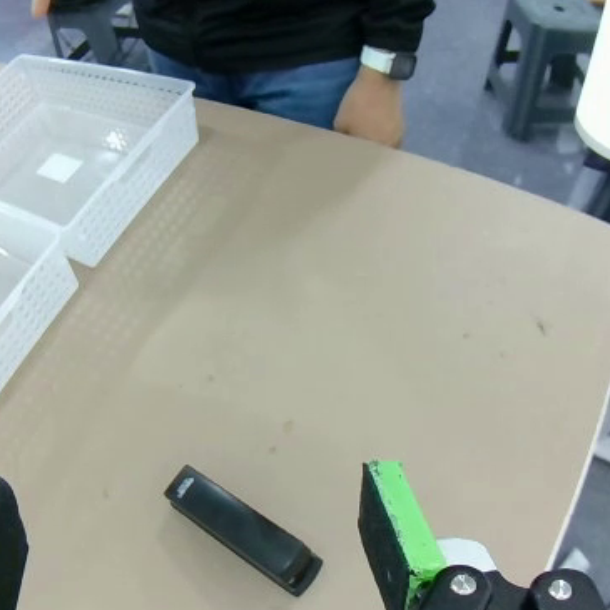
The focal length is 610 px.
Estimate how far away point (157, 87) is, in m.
0.597
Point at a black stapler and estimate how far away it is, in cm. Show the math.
Position in the image: (241, 528)
Edges: (172, 479), (312, 579)
Size in pixels = √((312 − 172)² + (579 − 479)²) = 172 px
Real size ≈ 11.9 cm
Distance from the camera = focal length × real size ÷ size in pixels = 610 × 11.9 ÷ 172 = 42.2 cm
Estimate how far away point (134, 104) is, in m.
0.637
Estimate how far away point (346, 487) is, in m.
0.430
